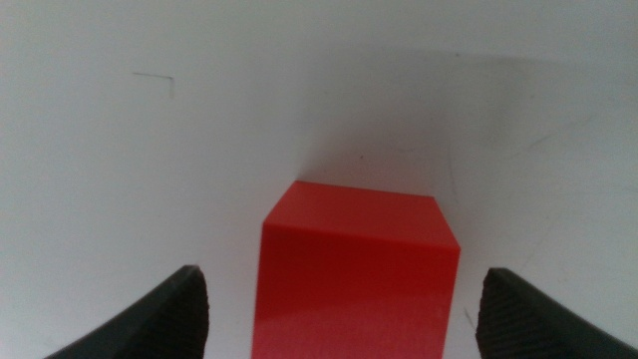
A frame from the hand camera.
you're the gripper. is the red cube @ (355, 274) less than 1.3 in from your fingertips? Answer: Yes
